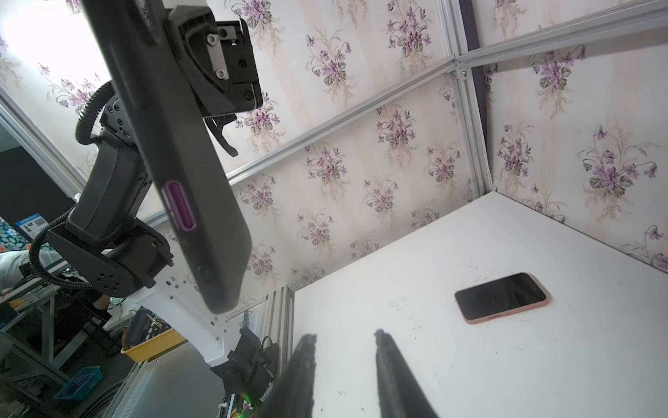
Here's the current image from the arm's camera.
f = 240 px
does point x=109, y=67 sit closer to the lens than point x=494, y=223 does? Yep.
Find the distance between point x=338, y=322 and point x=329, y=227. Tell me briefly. The distance of point x=338, y=322 from point x=329, y=227 is about 28.5 centimetres.
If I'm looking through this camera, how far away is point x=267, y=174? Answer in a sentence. In this image, the depth of point x=267, y=174 is roughly 72.0 centimetres.
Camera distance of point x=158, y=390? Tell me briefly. The range from the camera to point x=158, y=390 is 71.3 centimetres.
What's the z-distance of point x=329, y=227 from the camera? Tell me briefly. The scene depth at point x=329, y=227 is 80.9 centimetres.
